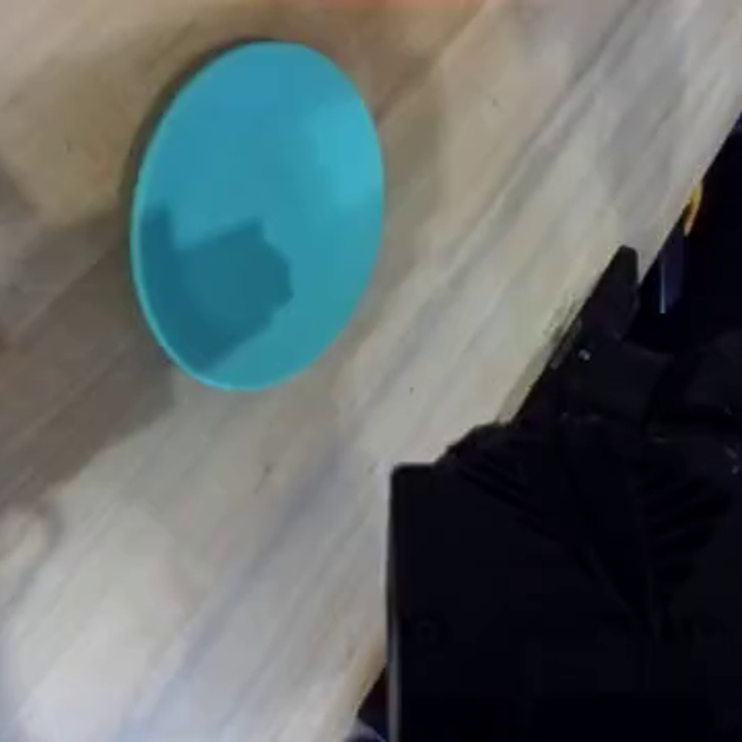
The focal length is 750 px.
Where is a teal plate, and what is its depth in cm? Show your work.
Location: (256, 215)
Edge pixels: (256, 44), (256, 388)
Size in pixels = 388 - 44 = 344 px
Actual size: about 11.2 cm
Distance = focal length * actual size / size in pixels = 750 * 11.2 / 344 = 24.4 cm
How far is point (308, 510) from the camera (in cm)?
33.2
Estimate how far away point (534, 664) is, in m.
0.12
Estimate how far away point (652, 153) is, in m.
0.54
